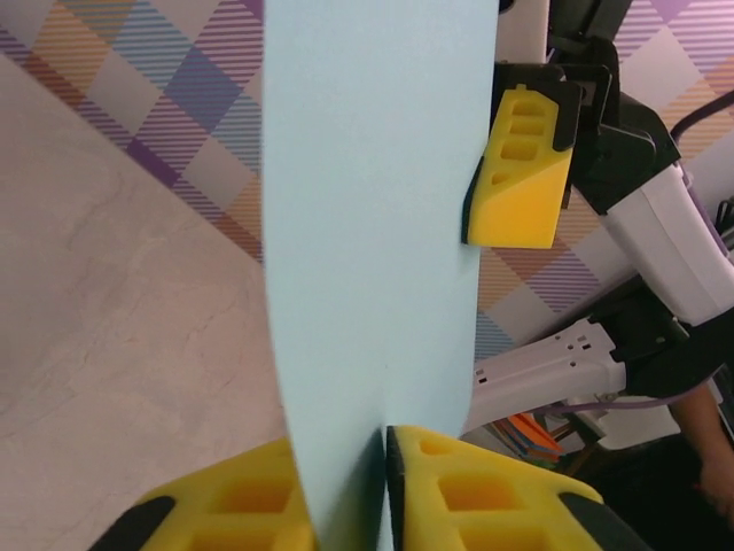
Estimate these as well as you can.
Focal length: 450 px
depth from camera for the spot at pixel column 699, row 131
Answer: About 0.608m.
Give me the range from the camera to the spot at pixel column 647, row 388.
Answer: 0.395m or so.
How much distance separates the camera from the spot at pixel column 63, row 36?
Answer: Somewhere near 0.642m.
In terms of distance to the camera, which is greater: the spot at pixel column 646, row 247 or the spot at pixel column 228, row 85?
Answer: The spot at pixel column 228, row 85.
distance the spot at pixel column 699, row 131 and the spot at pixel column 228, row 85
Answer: About 0.661m, straight-line.
